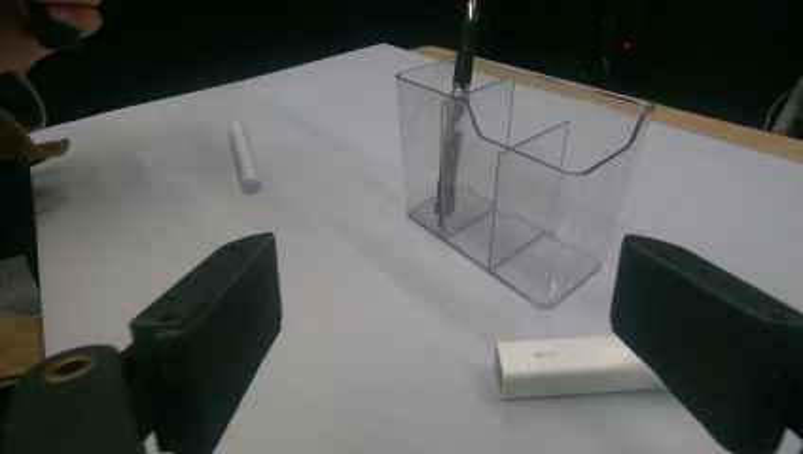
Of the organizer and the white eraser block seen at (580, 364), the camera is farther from the organizer.
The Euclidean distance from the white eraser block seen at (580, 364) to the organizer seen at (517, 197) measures 80 mm.
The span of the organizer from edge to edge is 128 mm.
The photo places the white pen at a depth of 389 mm.
